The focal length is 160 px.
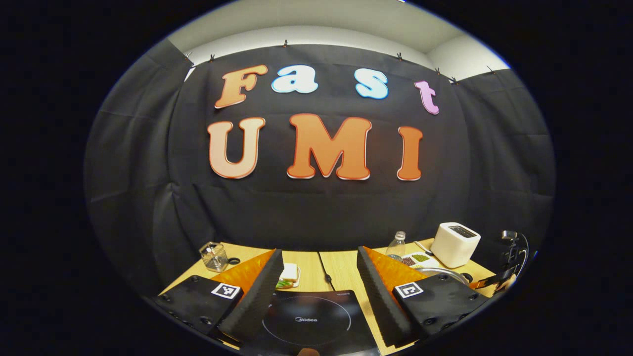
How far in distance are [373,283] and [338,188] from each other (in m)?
0.568

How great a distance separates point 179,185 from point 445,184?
1.367 metres

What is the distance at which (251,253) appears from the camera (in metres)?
0.564

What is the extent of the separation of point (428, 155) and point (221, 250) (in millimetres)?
1027

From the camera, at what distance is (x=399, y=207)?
2.187ft

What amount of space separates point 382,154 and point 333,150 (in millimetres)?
219

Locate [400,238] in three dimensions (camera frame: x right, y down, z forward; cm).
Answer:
(24.4, 19.3, 38.1)

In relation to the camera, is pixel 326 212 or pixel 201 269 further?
pixel 326 212

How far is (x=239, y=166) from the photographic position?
613mm

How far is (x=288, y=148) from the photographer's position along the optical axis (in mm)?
619

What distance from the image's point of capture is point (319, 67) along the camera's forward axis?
624 millimetres

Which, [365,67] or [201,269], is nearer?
[201,269]

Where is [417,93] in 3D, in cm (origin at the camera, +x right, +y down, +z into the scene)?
(58.4, -55.6, 63.7)

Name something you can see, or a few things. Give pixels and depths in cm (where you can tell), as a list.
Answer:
- sandwich plate [288, 275]: 40.5 cm
- wire basket [214, 256]
- cooktop [306, 321]

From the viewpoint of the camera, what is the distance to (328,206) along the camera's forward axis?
25.66 inches

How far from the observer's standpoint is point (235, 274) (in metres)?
0.085

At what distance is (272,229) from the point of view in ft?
2.142
